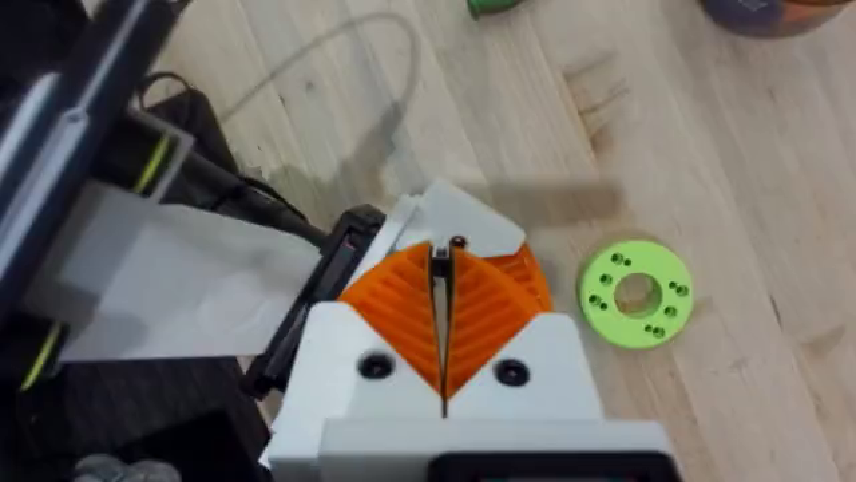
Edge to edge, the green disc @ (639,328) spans 0.091 meters.
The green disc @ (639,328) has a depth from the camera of 0.402 meters.
